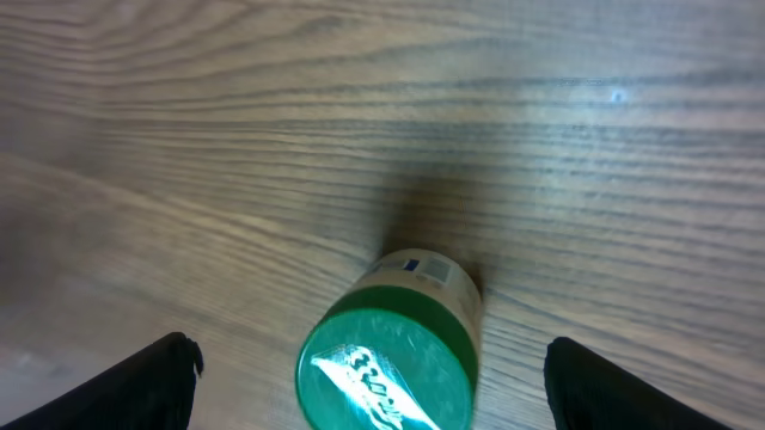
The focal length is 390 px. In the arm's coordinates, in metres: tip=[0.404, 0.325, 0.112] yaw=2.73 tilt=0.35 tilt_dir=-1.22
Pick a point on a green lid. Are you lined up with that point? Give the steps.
Green lid: pixel (386, 375)
Spot straight below the gripper: (409, 291)
Error right in the image ≈ -0.005 m
Error up in the image ≈ -0.024 m
Image right, in the arm's axes = (cos(yaw), sin(yaw)) = (cos(2.73), sin(2.73)) = (-0.916, 0.400)
Image up, in the arm's axes = (-sin(yaw), cos(yaw)) = (-0.400, -0.916)
Move = error right * image right + error up * image up = -0.005 * (-0.916, 0.400) + (-0.024) * (-0.400, -0.916) = (0.014, 0.020) m
Target = tip + move = (0.404, 0.325) + (0.014, 0.020) = (0.418, 0.345) m
Distance to move = sqrt(0.014^2 + 0.020^2) = 0.024 m
Lined up (within 0.02 m)? 0.024 >= 0.02, so no
